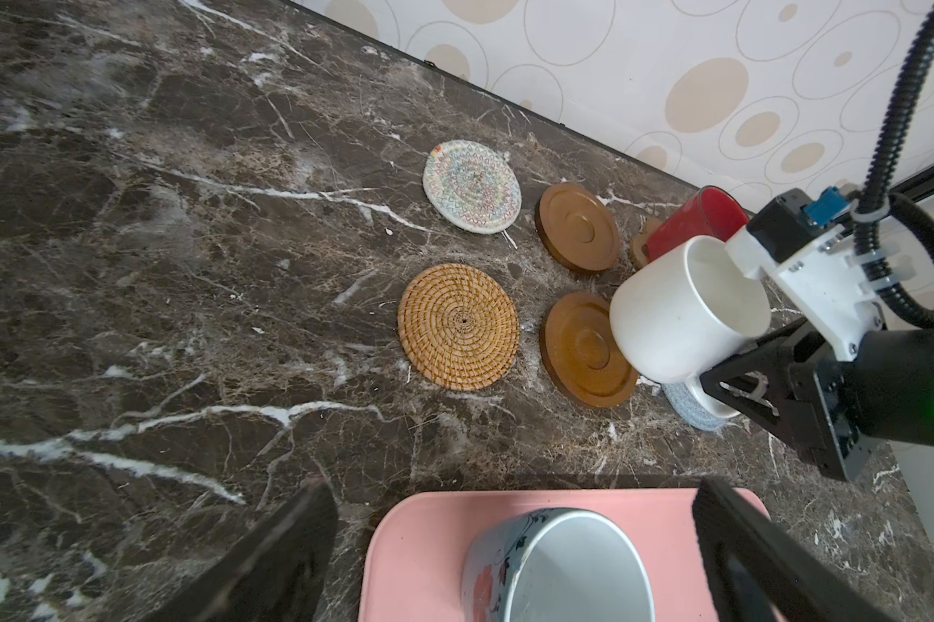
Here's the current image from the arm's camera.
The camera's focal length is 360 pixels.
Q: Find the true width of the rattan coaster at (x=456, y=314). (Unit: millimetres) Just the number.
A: 106
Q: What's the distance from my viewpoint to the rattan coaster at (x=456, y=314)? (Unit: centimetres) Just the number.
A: 31.0
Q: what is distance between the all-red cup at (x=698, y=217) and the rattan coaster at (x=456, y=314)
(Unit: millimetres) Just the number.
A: 271
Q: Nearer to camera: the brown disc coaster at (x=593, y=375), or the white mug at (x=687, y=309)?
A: white mug
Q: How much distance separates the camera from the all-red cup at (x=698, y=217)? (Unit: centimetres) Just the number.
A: 38.4
